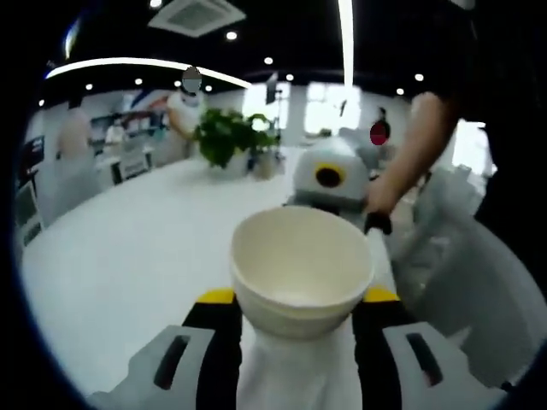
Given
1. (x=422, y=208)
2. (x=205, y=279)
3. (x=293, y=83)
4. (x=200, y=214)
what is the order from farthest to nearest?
1. (x=293, y=83)
2. (x=422, y=208)
3. (x=200, y=214)
4. (x=205, y=279)

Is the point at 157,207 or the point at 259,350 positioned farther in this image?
the point at 157,207

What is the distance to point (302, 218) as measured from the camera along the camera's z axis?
0.115 meters

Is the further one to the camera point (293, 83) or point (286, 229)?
point (293, 83)

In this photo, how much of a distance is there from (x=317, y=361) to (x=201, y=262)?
0.243m

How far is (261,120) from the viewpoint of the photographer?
2.257 ft

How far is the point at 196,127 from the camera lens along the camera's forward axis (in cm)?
62.0

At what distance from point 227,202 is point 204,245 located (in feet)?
0.712

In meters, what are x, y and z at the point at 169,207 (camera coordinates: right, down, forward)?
(-0.368, -0.007, 0.453)

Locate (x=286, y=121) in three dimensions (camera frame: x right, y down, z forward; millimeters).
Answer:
(-201, -2884, 5438)

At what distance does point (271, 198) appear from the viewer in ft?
1.852

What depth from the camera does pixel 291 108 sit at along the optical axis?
5.244 meters

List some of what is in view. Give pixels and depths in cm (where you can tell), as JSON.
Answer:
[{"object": "potted plant", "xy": [224, 137], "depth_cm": 60.1}, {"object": "white table", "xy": [120, 256]}, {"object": "top cup", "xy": [301, 265], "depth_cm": 11.2}]

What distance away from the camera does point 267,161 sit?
0.730 m

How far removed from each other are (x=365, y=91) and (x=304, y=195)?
6.066 meters

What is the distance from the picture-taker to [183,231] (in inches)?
14.21

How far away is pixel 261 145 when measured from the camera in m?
0.688

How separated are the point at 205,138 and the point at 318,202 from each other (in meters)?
0.628
